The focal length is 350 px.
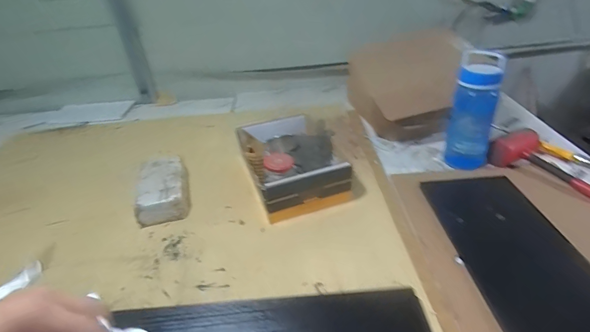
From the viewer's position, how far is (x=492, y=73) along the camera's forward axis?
0.828m

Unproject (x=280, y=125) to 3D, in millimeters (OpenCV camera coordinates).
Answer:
(-42, -119, 1034)

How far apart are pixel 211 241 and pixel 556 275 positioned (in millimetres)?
660

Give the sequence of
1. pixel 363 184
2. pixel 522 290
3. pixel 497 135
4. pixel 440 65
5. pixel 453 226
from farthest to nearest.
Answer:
pixel 440 65, pixel 497 135, pixel 363 184, pixel 453 226, pixel 522 290

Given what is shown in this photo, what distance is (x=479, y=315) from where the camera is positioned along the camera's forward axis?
0.581 metres

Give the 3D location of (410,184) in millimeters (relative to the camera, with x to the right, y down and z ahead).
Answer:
(293, 46, 889)

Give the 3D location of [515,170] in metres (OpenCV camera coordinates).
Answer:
(0.572, 0.011, 0.914)

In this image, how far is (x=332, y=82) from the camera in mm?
1496

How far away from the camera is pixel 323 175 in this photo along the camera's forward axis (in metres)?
0.778

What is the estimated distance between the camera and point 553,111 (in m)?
1.623

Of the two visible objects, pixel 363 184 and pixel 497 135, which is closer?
pixel 363 184

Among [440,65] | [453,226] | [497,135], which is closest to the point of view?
[453,226]

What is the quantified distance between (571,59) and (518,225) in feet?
3.923

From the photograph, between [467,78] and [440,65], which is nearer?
[467,78]

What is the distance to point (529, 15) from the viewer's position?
4.390 ft

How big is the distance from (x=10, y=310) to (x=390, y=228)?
2.116ft

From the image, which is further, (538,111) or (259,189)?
(538,111)

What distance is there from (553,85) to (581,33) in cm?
24.4

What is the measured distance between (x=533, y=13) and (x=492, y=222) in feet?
3.431

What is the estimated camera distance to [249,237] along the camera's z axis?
0.762 metres

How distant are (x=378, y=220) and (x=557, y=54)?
128.4 cm

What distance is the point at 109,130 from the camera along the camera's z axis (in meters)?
1.266

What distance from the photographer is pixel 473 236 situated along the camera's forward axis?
2.340 feet
